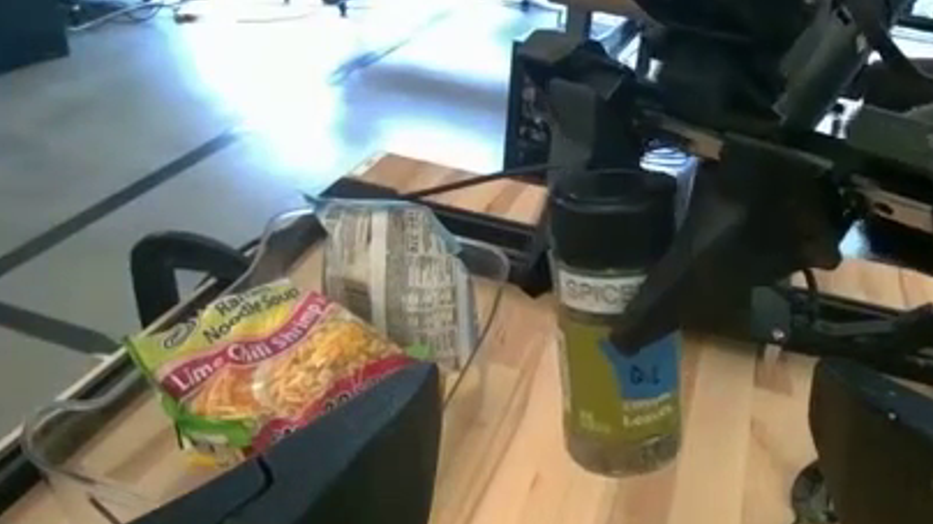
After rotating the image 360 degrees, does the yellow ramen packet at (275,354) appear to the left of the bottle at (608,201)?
Yes
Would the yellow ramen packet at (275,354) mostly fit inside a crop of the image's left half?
Yes
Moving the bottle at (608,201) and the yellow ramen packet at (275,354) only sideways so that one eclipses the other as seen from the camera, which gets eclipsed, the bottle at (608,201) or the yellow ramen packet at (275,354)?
The yellow ramen packet
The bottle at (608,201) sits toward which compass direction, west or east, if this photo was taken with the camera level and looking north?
East
